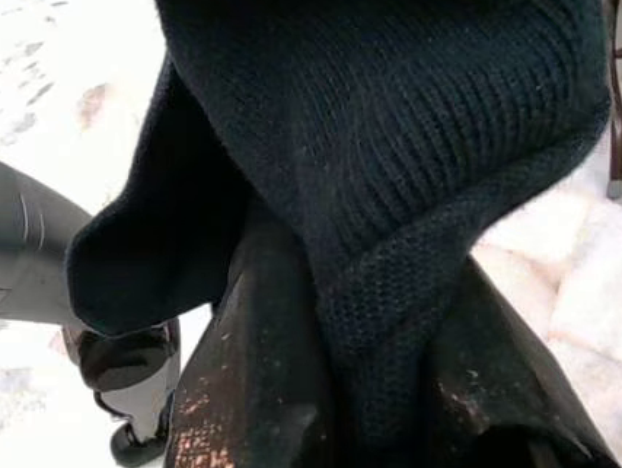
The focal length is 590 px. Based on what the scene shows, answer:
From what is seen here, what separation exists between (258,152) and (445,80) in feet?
0.087

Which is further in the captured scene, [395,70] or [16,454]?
[16,454]

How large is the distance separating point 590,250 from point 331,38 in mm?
918

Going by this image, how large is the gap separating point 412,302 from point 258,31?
1.46 inches

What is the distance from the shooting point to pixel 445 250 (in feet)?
0.190

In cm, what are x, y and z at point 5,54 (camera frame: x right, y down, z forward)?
(-68.3, -40.0, 130.8)

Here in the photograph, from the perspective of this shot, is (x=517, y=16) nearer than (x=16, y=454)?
Yes

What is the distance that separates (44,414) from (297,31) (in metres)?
0.938

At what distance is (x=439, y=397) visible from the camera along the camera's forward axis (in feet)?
0.180

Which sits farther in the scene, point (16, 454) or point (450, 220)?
point (16, 454)

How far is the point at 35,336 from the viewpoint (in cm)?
94.1

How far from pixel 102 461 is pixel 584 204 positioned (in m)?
0.817

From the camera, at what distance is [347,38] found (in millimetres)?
65

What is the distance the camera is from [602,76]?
6.1cm

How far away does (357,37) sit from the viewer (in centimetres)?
6.4

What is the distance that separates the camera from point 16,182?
31.1 centimetres

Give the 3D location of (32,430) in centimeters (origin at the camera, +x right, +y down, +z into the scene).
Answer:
(-41.7, 29.5, 85.2)

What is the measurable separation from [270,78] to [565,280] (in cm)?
87.9

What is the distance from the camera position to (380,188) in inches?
2.28

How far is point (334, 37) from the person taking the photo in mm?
66

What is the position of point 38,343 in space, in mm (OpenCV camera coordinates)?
(-442, 178, 932)
